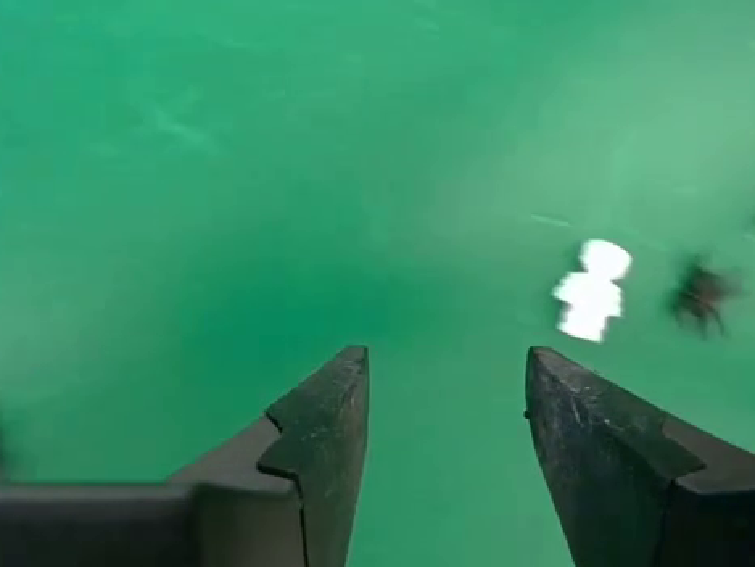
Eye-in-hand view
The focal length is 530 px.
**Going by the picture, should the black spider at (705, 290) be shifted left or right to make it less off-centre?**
left

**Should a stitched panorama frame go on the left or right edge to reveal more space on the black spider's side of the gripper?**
right

